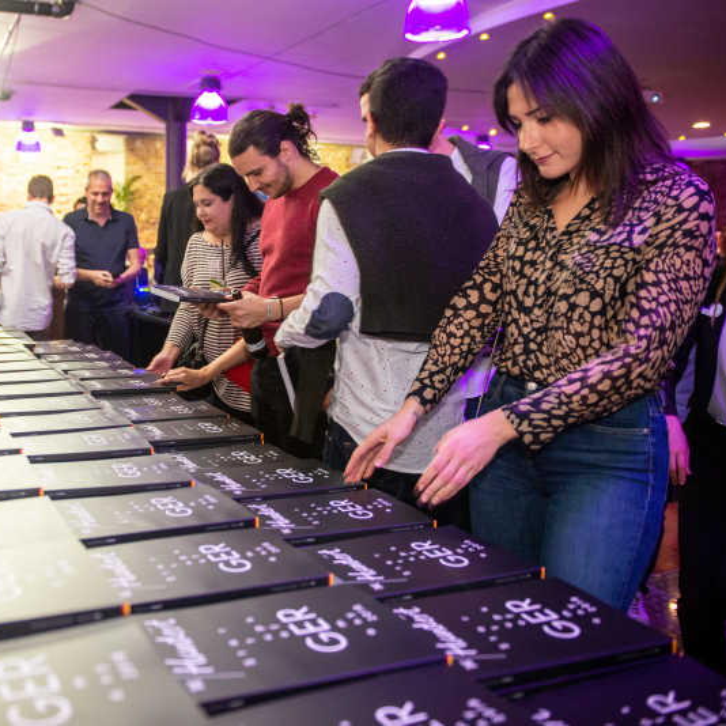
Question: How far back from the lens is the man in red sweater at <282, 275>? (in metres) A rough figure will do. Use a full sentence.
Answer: In camera coordinates, the man in red sweater at <282, 275> has a depth of 2.53 m.

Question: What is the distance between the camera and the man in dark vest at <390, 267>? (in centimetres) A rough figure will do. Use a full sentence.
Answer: The distance from the camera to the man in dark vest at <390, 267> is 208 cm.

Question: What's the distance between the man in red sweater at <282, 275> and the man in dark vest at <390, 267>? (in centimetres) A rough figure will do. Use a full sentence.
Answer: The distance from the man in red sweater at <282, 275> to the man in dark vest at <390, 267> is 50 cm.

